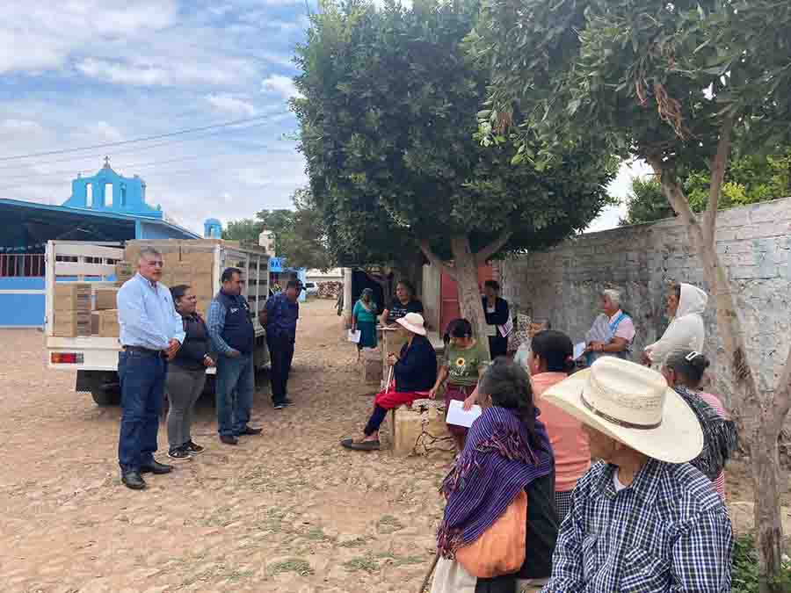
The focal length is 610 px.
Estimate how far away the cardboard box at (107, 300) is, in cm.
757.0
